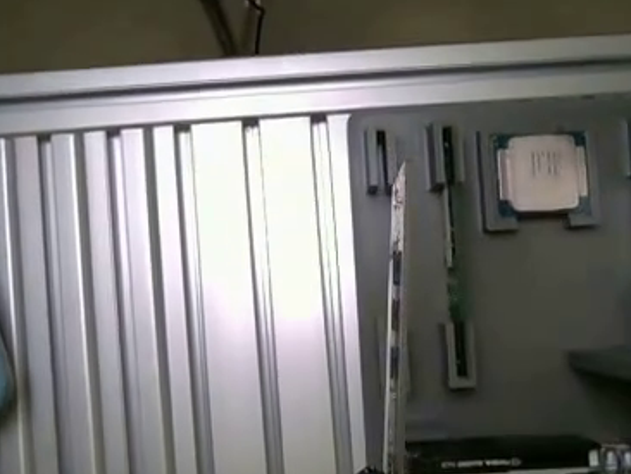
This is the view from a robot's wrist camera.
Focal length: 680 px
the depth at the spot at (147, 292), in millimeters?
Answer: 387
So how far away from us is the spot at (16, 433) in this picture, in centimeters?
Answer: 37.7
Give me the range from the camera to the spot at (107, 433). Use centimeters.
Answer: 37.8
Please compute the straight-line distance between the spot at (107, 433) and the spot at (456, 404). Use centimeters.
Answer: 19.6
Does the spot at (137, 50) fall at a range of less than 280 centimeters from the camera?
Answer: yes
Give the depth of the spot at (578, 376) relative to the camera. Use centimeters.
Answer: 36.8
